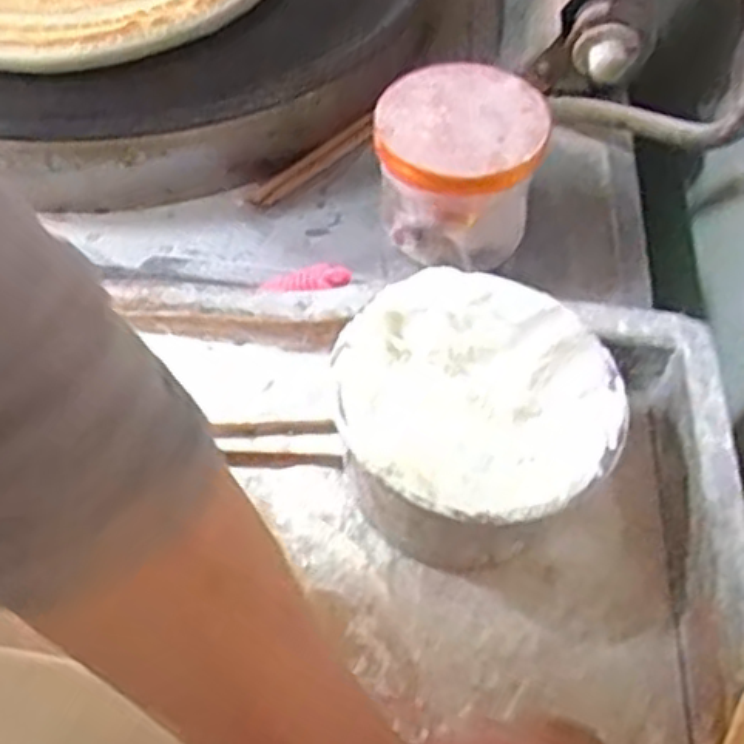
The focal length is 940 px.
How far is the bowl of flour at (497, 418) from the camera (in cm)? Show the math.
Edges: (453, 267), (453, 571)
Physical span ≈ 15.0 cm
Span in the image = 571 - 267 = 304 px
Distance from the camera = focal length × physical span / span in the image = 940 × 15.0 / 304 = 46.4 cm
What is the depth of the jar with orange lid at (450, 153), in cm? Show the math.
Edges: (463, 62), (465, 269)
Physical span ≈ 12.4 cm
Span in the image = √((465 - 463)² + (269 - 62)²) = 207 px
Distance from the camera = focal length × physical span / span in the image = 940 × 12.4 / 207 = 56.3 cm
